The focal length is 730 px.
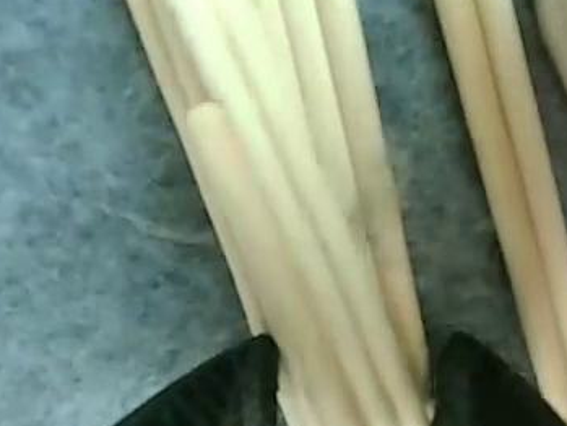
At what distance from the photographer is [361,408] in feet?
0.399

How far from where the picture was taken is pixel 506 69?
0.364ft

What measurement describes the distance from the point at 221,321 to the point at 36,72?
0.049 meters

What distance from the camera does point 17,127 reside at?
0.376 ft

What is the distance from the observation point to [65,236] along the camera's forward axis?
0.119 metres

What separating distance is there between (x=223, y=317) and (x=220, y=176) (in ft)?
0.084

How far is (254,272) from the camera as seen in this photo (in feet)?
0.380

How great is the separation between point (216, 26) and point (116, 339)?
2.10 inches

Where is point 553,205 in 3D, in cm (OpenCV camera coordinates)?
(4.3, -0.1, 11.6)

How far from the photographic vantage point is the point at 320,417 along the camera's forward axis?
0.398 ft

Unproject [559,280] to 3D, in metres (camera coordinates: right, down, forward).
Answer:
(0.045, 0.011, 0.118)

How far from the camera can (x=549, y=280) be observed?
4.64 inches

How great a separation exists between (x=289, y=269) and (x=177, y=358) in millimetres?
26

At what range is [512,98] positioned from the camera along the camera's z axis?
0.112 m

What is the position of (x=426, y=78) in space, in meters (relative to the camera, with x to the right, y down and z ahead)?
(0.023, -0.021, 0.116)

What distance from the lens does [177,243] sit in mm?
120

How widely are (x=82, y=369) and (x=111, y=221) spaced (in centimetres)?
2.6
